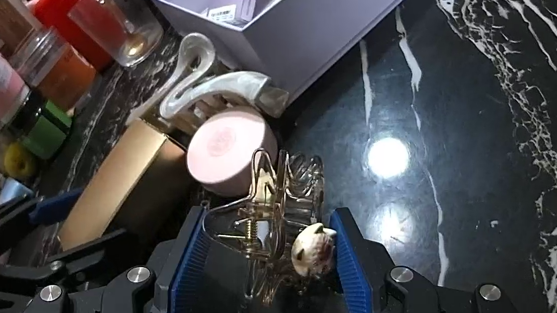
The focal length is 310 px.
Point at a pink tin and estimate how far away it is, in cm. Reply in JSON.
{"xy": [226, 159], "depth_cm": 15.6}
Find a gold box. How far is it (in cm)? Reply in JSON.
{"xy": [121, 186], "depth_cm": 15.6}
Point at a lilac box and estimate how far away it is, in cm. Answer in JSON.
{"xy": [327, 10], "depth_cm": 17.2}
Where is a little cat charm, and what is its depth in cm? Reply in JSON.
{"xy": [317, 249], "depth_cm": 10.0}
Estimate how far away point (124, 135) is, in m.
0.179
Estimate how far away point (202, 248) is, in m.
0.103
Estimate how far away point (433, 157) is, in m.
0.129
